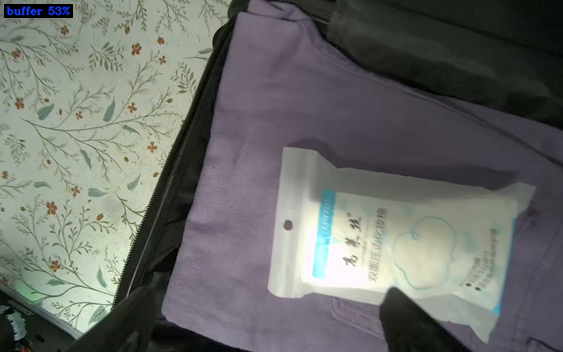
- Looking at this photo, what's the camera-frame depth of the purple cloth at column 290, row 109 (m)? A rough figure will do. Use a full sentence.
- In this image, the depth of the purple cloth at column 290, row 109 is roughly 0.20 metres.
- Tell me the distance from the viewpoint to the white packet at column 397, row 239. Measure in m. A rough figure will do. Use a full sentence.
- The camera is separated from the white packet at column 397, row 239 by 0.16 metres.
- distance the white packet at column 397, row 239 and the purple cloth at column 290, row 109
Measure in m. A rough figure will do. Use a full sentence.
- In the real scene, the white packet at column 397, row 239 and the purple cloth at column 290, row 109 are separated by 0.12 metres, point to point.
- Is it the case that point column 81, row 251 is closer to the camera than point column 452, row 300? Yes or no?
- No.
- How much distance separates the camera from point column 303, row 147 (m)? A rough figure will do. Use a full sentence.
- From where the picture was taken, point column 303, row 147 is about 0.20 metres away.
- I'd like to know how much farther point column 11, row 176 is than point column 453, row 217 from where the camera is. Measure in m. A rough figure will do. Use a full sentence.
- The camera's distance to point column 11, row 176 is greater than its distance to point column 453, row 217 by 0.17 metres.
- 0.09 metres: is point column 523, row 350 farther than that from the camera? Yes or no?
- Yes.
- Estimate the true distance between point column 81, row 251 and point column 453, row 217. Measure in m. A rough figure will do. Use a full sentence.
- Taking depth into account, point column 81, row 251 and point column 453, row 217 are 0.43 metres apart.
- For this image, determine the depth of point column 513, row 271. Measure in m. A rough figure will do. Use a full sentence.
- In this image, the depth of point column 513, row 271 is roughly 0.18 metres.
